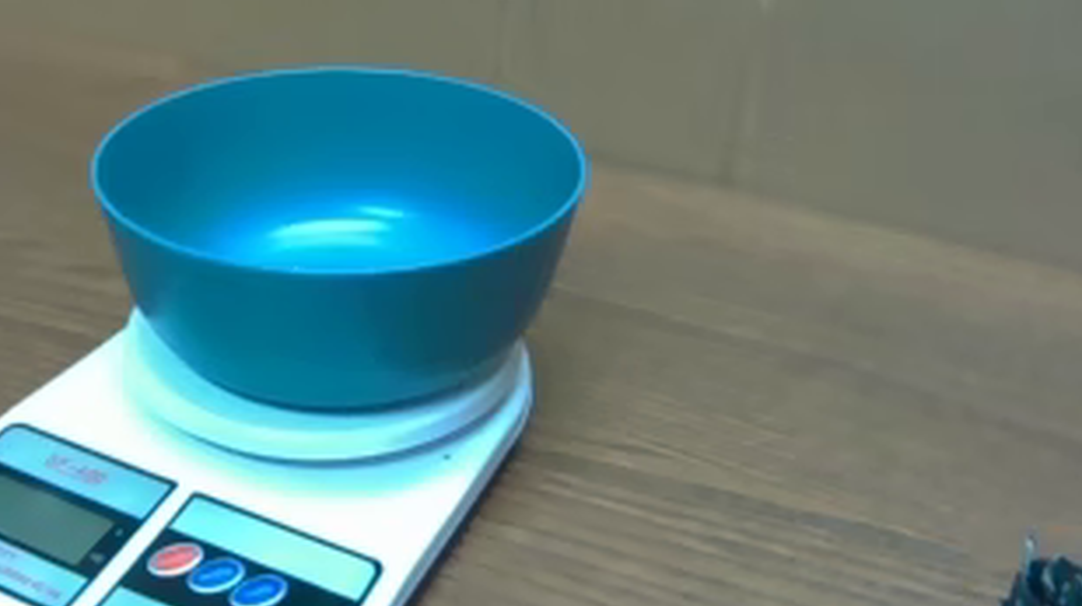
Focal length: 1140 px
Which way, left or right, should the display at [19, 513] be dragged across the image to reach the scale at [183, 534]? Answer in JSON. -> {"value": "right"}
For a robot that picked up the display, which way would it carry it to reach the round blue bowl at [337, 201], left or right in the frame? Answer in JSON. -> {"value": "right"}
Against the scale at [183, 534], is the round blue bowl at [337, 201] down or up in the picture? Answer in JSON. -> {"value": "up"}
Tell me whether the round blue bowl at [337, 201] needs to go down or up in the image to reach the display. Answer in JSON. -> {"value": "down"}
From this view, does the round blue bowl at [337, 201] appear wider than 4 inches? Answer in JSON. -> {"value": true}
